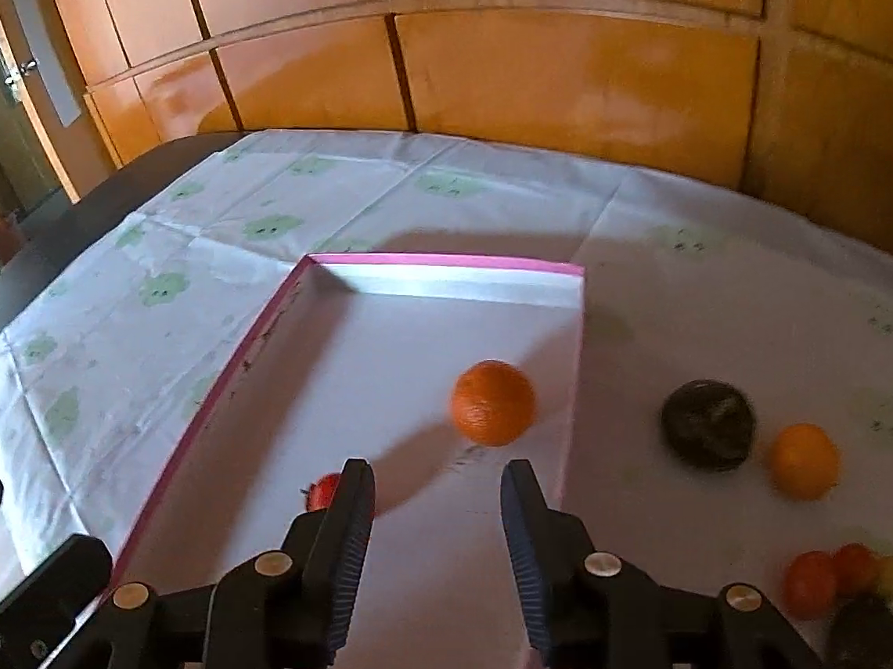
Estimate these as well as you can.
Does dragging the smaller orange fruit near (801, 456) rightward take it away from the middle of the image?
yes

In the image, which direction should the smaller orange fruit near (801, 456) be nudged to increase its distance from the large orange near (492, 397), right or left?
right

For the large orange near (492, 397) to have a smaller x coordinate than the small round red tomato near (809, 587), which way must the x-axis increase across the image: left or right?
right

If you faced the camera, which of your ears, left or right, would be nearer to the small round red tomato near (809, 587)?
left

